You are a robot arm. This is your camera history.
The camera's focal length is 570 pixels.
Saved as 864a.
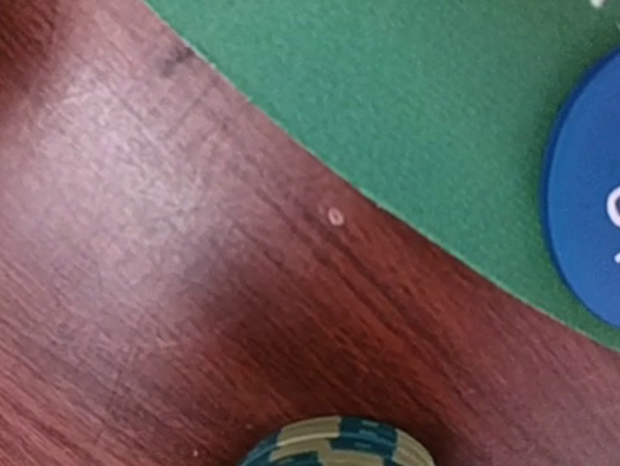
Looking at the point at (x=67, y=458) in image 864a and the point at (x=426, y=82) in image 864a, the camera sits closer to the point at (x=426, y=82) in image 864a.
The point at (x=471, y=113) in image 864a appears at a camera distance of 3 inches.
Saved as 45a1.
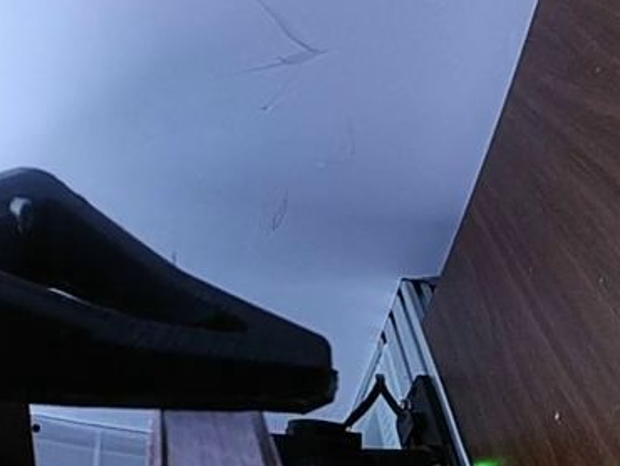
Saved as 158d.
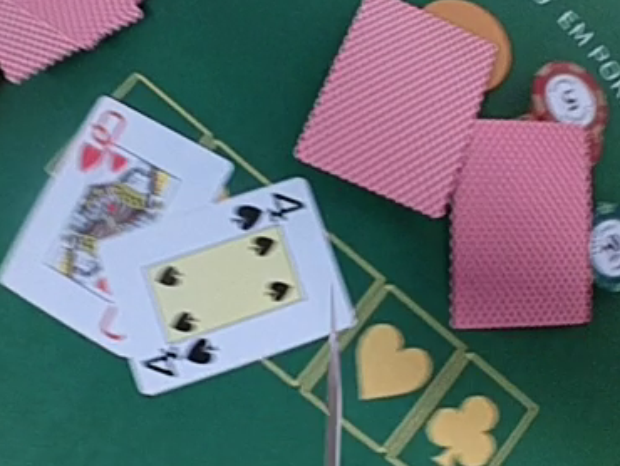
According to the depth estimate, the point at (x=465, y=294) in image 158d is 9 inches from the camera.
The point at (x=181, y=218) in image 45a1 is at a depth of 20 inches.
